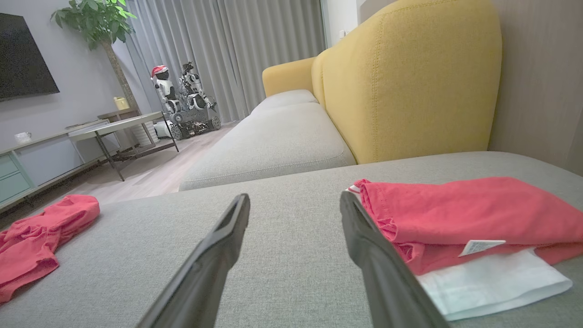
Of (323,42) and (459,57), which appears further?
(323,42)

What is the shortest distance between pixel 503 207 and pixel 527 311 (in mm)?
99

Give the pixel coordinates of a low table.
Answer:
(118,132)

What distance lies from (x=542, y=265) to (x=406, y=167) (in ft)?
0.835

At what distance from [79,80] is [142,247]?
10.934 feet

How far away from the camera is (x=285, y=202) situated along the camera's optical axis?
358mm

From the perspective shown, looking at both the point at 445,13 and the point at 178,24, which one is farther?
the point at 178,24

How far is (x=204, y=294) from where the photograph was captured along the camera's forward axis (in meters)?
0.064

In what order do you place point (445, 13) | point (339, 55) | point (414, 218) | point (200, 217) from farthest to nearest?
point (339, 55), point (445, 13), point (200, 217), point (414, 218)

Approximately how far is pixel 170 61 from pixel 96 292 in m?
4.108

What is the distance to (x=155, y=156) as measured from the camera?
8.294ft

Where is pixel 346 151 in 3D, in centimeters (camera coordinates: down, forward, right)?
(-9.4, 67.9, 16.5)

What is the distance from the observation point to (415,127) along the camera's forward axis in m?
0.521

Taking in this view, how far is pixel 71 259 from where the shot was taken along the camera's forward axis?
33.0 centimetres

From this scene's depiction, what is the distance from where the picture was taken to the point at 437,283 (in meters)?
0.181

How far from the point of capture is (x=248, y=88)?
11.805 ft

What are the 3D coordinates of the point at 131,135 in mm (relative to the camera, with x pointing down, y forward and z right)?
(-648, 3046, -2209)

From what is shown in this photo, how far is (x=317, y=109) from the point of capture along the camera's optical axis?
1.260 m
